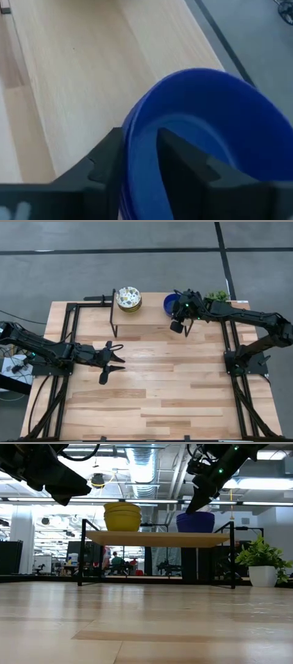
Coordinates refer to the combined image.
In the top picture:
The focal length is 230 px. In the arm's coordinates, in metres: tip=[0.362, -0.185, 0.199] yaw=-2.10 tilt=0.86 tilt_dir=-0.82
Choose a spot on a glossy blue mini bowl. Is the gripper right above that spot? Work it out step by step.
Glossy blue mini bowl: at (221, 130)
Going straight down, the gripper lands at: (75, 179)
Offset right in the image ≈ 0.069 m
Offset up in the image ≈ 0.015 m
Image right, in the arm's axes = (cos(yaw), sin(yaw)) = (cos(-2.10), sin(-2.10)) = (-0.505, -0.863)
Image up, in the arm's axes = (-sin(yaw), cos(yaw)) = (0.863, -0.505)
Move = offset right × image right + offset up × image up = 0.069 × (-0.505, -0.863) + 0.015 × (0.863, -0.505) = (-0.022, -0.067) m
Target = tip + move = (0.362, -0.185) + (-0.022, -0.067) = (0.340, -0.252) m
Distance to move = √((-0.022)² + (-0.067)²) = 0.071 m
Lined up (within 0.02 m)? 0.071 ≥ 0.02, so no
